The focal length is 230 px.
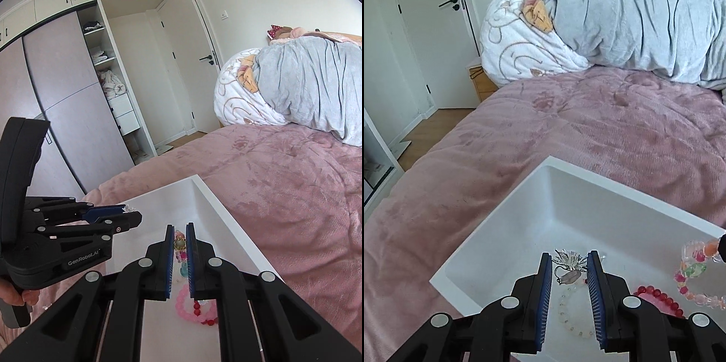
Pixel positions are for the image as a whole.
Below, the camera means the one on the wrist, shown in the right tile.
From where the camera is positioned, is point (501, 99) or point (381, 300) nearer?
point (381, 300)

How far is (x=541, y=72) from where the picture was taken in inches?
26.35

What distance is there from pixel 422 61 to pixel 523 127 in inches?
79.39

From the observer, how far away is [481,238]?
0.21 metres

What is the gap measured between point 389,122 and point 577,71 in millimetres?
1918

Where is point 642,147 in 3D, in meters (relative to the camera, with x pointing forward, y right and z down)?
(0.403, 0.183, -0.067)

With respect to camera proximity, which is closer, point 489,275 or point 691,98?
point 489,275

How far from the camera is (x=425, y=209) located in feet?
1.06

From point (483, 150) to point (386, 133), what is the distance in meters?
1.96

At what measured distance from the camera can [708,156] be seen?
36.1 centimetres

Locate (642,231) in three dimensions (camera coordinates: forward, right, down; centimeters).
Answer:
(22.5, 10.3, 5.3)

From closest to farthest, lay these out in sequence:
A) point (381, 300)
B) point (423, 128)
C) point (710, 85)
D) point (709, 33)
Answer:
point (381, 300) → point (709, 33) → point (710, 85) → point (423, 128)

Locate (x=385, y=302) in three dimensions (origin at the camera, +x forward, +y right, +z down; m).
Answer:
(0.225, -0.226, 0.157)

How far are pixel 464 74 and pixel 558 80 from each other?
1429mm

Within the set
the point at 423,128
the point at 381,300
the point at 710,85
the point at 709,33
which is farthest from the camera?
the point at 423,128

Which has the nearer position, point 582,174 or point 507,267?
point 582,174

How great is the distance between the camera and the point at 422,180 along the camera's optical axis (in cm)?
36.9

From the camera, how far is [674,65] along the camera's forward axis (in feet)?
1.82

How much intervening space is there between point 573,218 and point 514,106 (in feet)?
1.15

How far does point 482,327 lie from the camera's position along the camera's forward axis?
62 millimetres

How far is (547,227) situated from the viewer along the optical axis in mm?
308

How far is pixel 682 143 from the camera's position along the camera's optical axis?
1.300 ft

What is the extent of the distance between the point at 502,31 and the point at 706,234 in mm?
720
